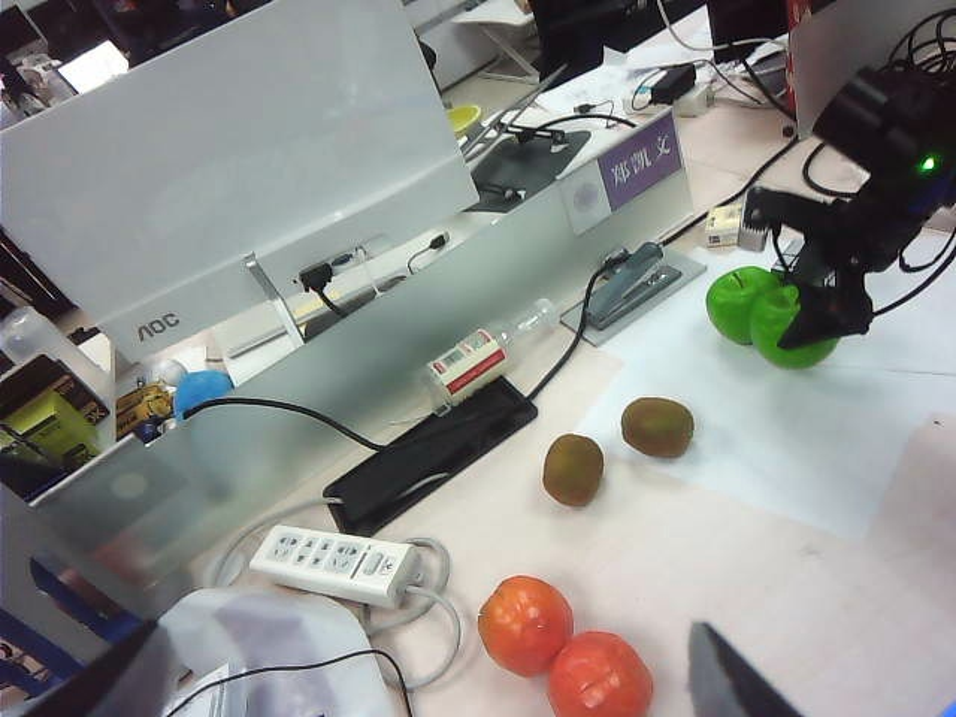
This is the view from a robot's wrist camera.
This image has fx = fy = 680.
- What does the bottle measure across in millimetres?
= 64
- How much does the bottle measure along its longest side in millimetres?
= 196
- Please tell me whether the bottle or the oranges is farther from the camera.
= bottle
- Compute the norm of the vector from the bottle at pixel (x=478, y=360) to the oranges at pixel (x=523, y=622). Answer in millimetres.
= 356
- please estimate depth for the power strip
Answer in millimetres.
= 692
